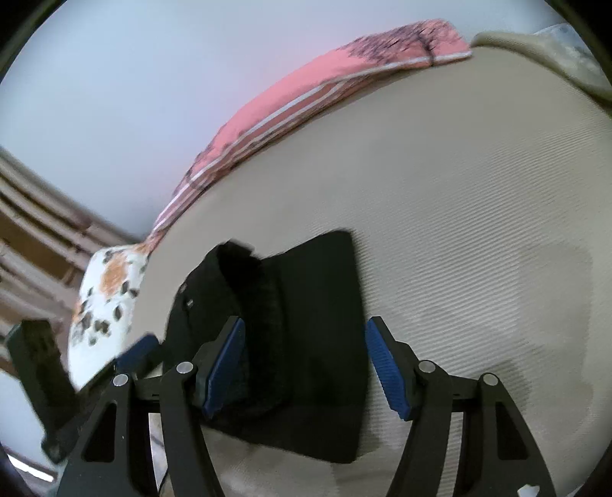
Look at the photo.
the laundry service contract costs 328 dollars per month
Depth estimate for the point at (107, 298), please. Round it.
62 cm
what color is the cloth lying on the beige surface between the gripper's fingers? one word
black
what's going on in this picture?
a gripper with blue pads is reaching toward a folded piece of black fabric on a beige ribbed surface, with pink and floral fabric along the far edge.
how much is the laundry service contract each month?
it costs 328 dollars per month.
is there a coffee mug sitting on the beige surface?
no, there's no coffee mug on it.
